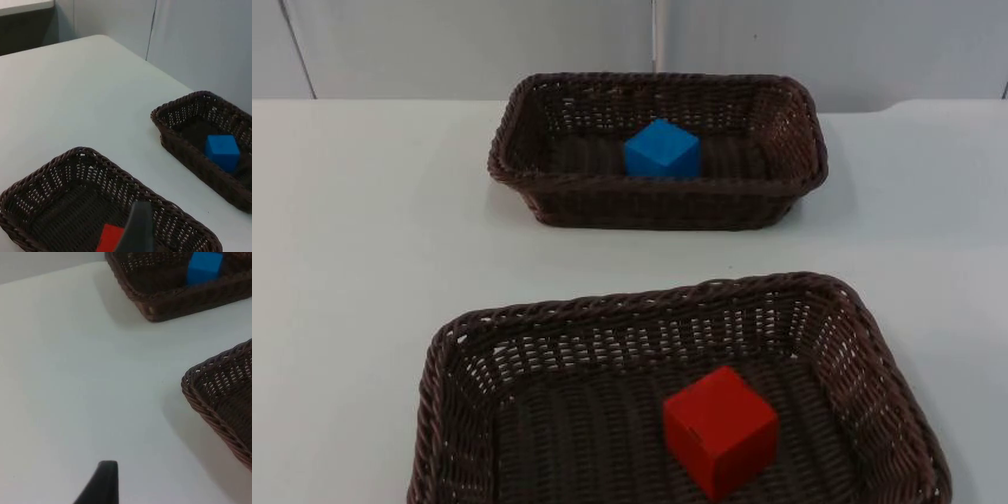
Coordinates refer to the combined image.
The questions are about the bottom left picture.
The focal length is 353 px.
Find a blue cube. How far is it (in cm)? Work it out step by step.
Position in the image: (205, 267)
Edges: (188, 266), (219, 272)
Apparent size = √((219 − 188)² + (272 − 266)²) = 32 px
True size ≈ 5.3 cm
Distance = focal length × true size / apparent size = 353 × 5.3 / 32 = 58.5 cm
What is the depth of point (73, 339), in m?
0.598
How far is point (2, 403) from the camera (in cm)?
51.6
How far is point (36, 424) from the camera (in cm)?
48.9
